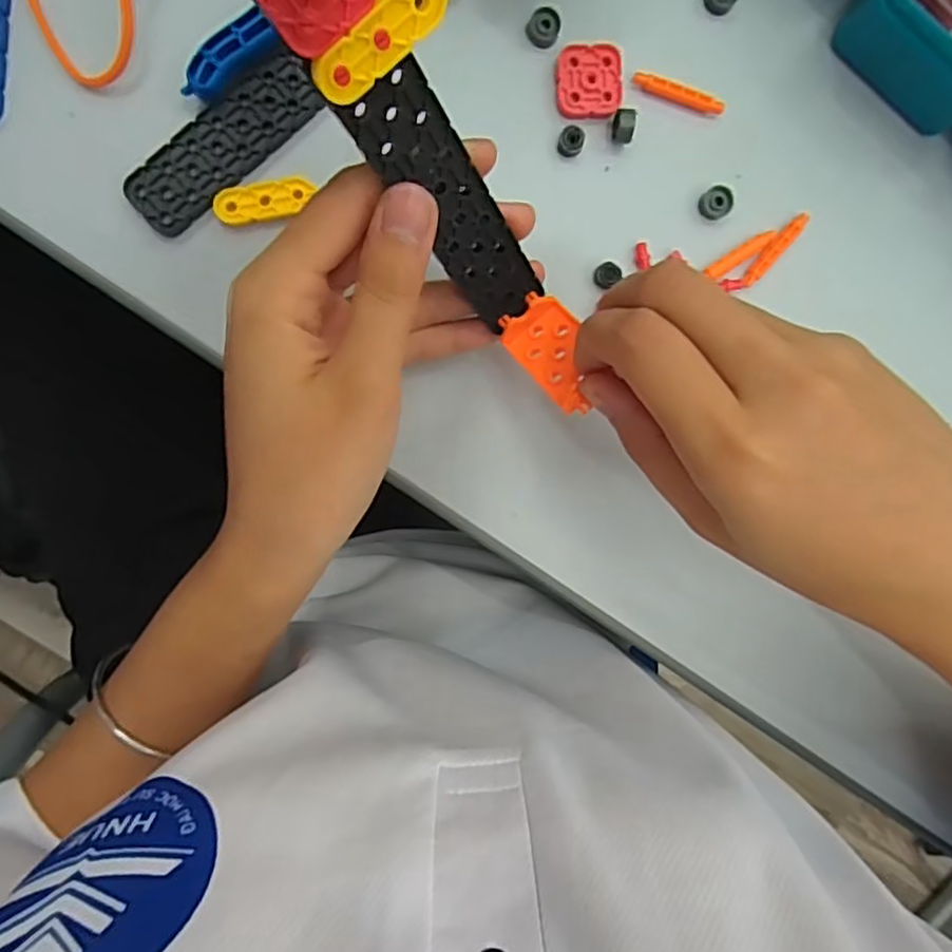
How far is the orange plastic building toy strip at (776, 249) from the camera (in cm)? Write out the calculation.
Edges: (807, 213), (744, 283)
Actual span ≈ 3.9 cm
Span in pixels = √((807 − 744)² + (283 − 213)²) = 94 px
Focal length ≈ 680 px
Depth = focal length × actual span ÷ span in pixels = 680 × 3.9 ÷ 94 = 28.2 cm
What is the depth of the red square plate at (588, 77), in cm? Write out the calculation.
Edges: (588, 44), (588, 120)
Actual span ≈ 3.0 cm
Span in pixels = 120 − 44 = 76 px
Depth = focal length × actual span ÷ span in pixels = 680 × 3.0 ÷ 76 = 26.8 cm
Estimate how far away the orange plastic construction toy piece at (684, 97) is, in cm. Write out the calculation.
Edges: (632, 77), (724, 111)
Actual span ≈ 3.9 cm
Span in pixels = √((724 − 632)² + (111 − 77)²) = 98 px
Depth = focal length × actual span ÷ span in pixels = 680 × 3.9 ÷ 98 = 27.1 cm
